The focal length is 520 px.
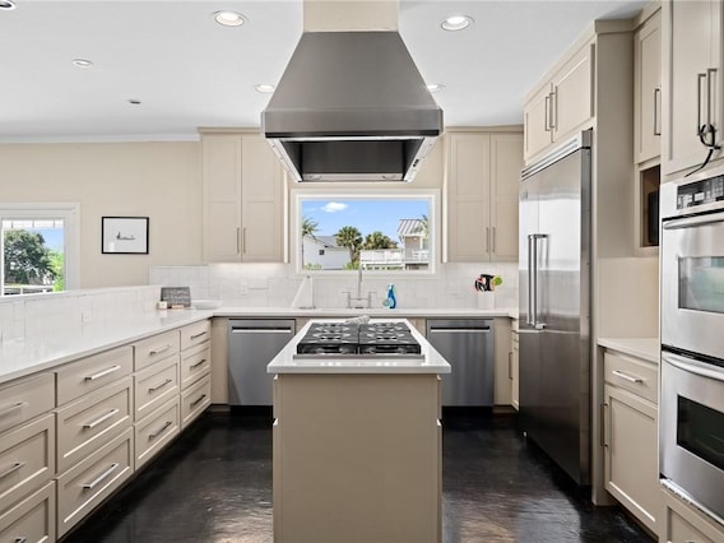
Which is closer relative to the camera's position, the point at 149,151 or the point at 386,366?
the point at 386,366

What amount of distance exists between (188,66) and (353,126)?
189cm

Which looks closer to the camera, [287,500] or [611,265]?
[287,500]

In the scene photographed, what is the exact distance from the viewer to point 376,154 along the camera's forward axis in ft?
9.92

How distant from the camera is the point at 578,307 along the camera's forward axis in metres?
2.87

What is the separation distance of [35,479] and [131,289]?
243 cm

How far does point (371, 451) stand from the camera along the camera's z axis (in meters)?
2.06

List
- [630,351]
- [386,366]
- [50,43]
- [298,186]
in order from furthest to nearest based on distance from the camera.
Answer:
[298,186]
[50,43]
[630,351]
[386,366]

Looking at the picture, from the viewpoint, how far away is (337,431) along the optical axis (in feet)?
6.74

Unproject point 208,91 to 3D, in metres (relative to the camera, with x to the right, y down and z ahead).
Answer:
(-1.16, -1.36, 3.89)

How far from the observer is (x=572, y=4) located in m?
2.65

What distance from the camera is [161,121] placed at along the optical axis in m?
4.71

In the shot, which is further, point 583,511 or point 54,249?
point 54,249

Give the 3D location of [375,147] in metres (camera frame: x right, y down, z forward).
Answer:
(0.08, -0.71, 2.97)

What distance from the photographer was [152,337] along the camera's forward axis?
10.6 feet

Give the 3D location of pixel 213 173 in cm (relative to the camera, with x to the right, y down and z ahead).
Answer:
(-141, -92, 487)

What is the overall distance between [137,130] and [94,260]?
1387 mm

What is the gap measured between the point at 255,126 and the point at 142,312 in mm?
1965

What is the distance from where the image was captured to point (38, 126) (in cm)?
484

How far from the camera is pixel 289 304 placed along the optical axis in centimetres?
516

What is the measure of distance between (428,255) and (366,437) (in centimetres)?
336

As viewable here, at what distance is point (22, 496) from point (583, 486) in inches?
108

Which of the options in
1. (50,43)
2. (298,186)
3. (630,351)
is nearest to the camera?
(630,351)
